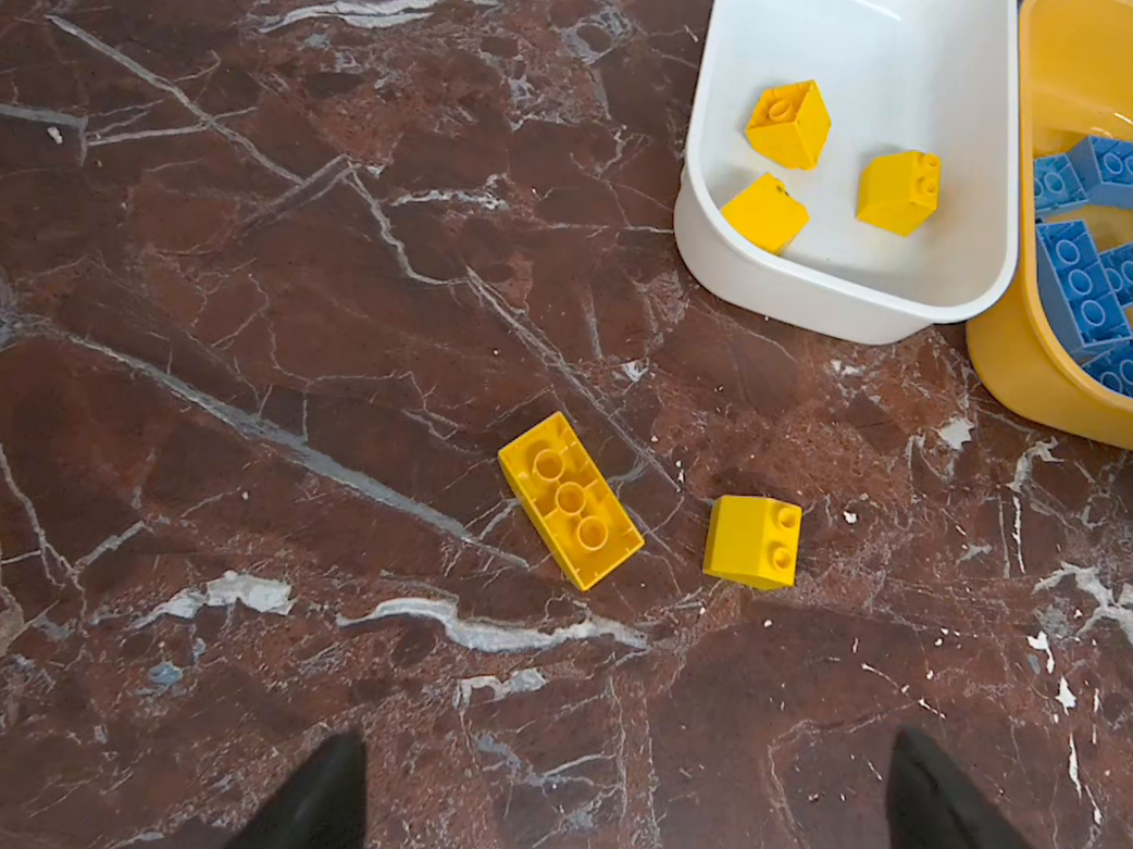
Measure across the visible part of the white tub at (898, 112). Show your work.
True size ≈ 16.9 cm
Edges: (700, 74), (1017, 136)
Size in the image = √((1017 − 700)² + (136 − 74)²) = 323 px
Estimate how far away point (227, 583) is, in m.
0.29
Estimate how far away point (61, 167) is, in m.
0.33
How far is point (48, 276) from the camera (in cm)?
31.1
